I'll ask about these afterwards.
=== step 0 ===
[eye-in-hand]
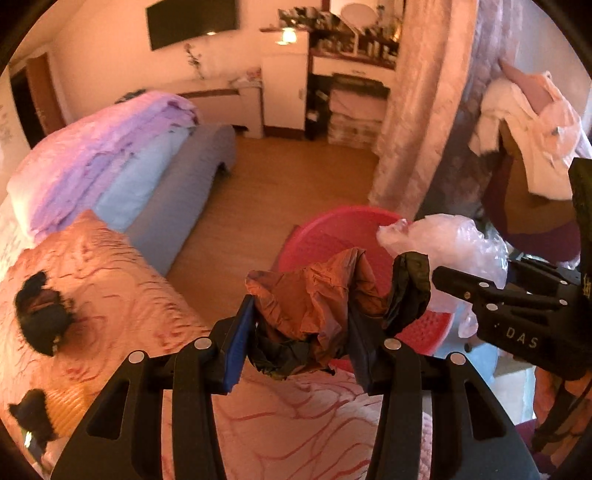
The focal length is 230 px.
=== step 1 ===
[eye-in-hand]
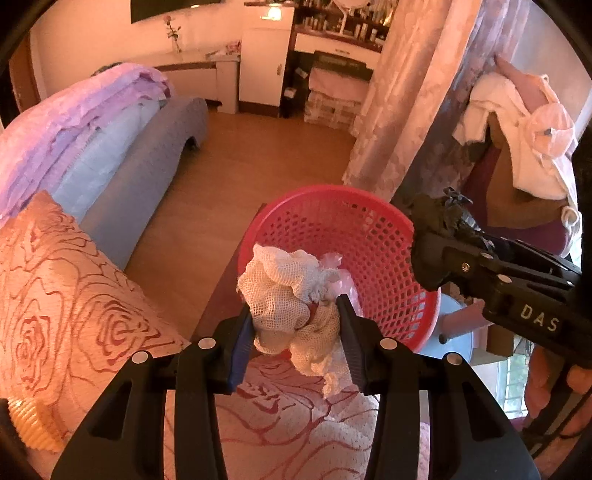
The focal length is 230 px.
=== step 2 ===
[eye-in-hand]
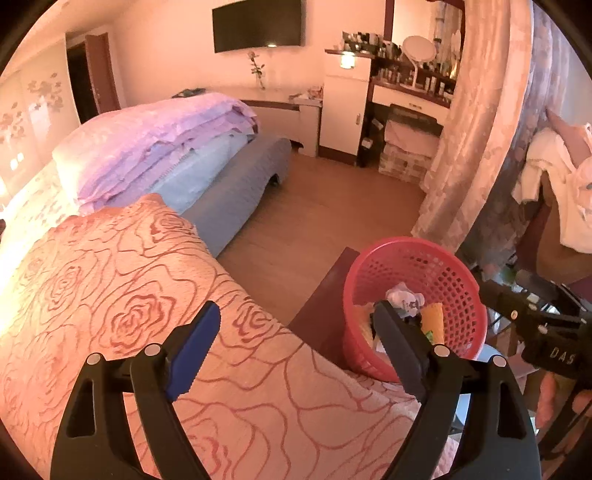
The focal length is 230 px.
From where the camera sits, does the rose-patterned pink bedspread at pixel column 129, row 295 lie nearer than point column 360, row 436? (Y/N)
N
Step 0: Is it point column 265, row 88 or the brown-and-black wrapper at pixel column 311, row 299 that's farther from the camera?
point column 265, row 88
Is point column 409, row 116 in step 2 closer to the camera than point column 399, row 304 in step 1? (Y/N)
N
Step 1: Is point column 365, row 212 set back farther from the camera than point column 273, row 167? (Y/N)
N
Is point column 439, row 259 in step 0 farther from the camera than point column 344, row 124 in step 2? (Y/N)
N
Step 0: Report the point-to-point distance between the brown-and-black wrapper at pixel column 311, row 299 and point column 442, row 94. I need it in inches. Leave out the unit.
25.2
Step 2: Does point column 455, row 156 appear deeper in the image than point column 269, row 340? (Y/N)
Y
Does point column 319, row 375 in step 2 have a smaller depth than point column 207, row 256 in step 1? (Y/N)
Y
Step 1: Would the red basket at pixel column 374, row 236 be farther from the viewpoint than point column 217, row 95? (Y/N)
N
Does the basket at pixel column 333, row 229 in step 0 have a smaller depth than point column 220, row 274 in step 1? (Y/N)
Y
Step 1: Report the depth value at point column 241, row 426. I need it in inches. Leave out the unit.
3.6
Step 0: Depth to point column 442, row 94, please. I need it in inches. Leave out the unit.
15.9
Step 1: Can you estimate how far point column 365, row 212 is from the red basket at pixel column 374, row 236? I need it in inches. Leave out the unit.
1.4
